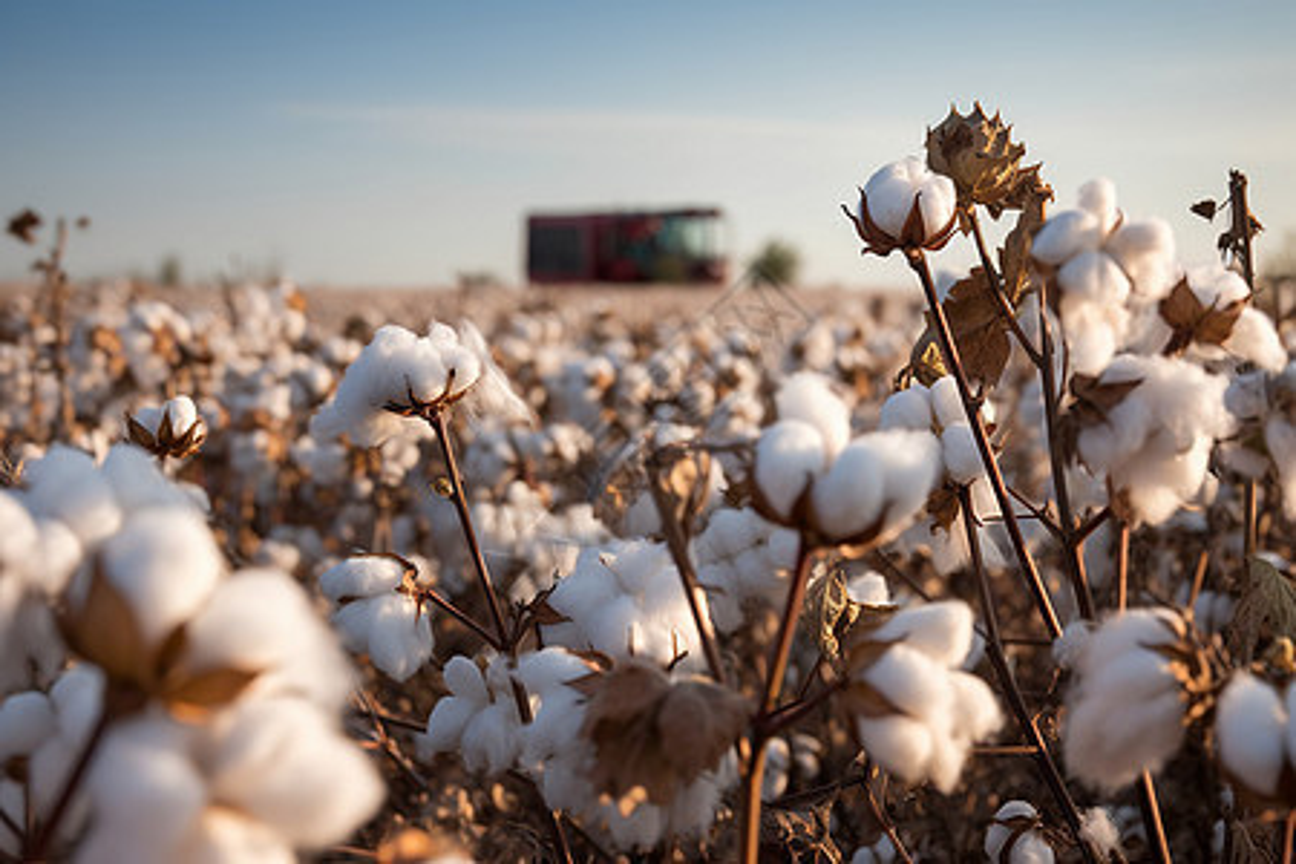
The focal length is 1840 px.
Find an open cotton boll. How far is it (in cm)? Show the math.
Pixel: (292, 773)
Edge pixels: (217, 730), (370, 816)
Size in pixels = sqrt((370 - 217)**2 + (816 - 730)**2) = 176 px
Actual size ~ 6.0 cm
Depth = focal length * actual size / size in pixels = 1840 * 6.0 / 176 = 62.7 cm
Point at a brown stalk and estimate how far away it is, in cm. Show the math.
Pixel: (983, 444)
Edge pixels: (914, 252), (1055, 637)
Size in pixels = sqrt((1055 - 914)**2 + (637 - 252)**2) = 410 px
Actual size ~ 23.9 cm
Depth = focal length * actual size / size in pixels = 1840 * 23.9 / 410 = 107.3 cm
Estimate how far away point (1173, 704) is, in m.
0.780
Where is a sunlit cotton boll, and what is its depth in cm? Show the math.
Pixel: (1124, 701)
Edge pixels: (1104, 787), (1144, 612)
Size in pixels = sqrt((1144 - 1104)**2 + (787 - 612)**2) = 180 px
Actual size ~ 7.7 cm
Depth = focal length * actual size / size in pixels = 1840 * 7.7 / 180 = 78.7 cm
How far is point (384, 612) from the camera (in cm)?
112.4
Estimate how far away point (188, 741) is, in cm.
62.5
